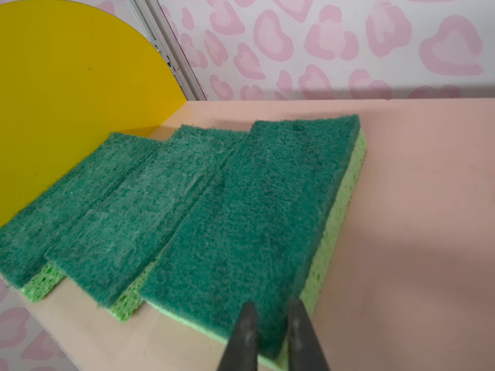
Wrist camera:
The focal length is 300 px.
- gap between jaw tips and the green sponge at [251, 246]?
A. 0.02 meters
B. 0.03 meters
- B. 0.03 meters
